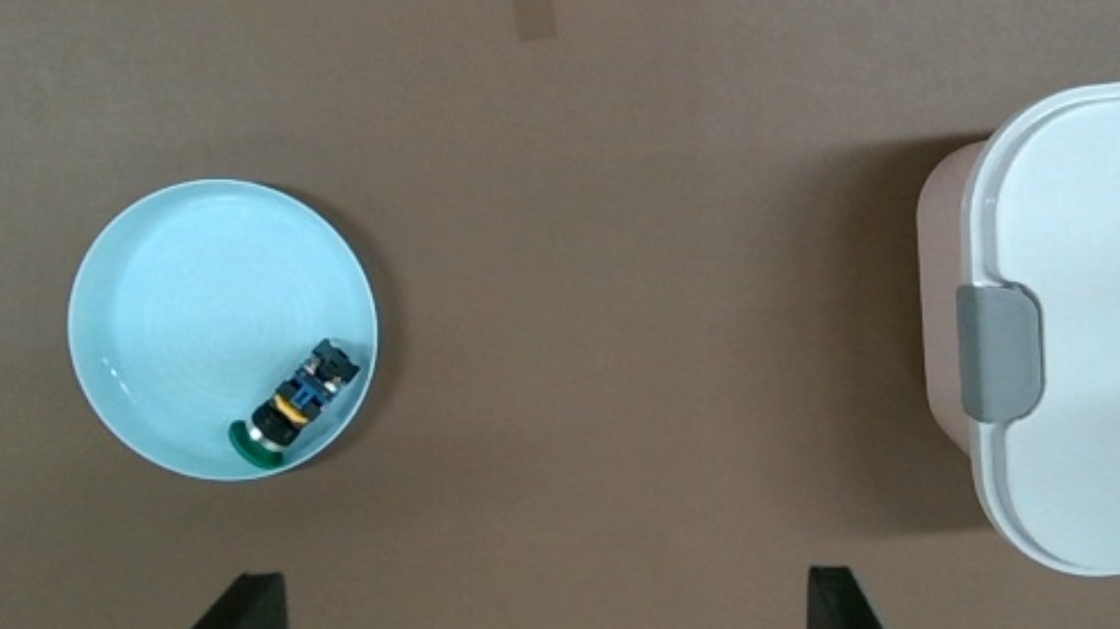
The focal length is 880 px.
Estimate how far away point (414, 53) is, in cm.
54.0
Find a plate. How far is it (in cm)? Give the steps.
Pixel: (205, 294)
Edges: (69, 330), (378, 330)
Apparent size = 378 - 69 = 309 px
Actual size ≈ 18.7 cm
Depth = focal length × actual size / apparent size = 880 × 18.7 / 309 = 53.3 cm
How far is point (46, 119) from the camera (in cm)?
53.5
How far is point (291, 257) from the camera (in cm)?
54.5
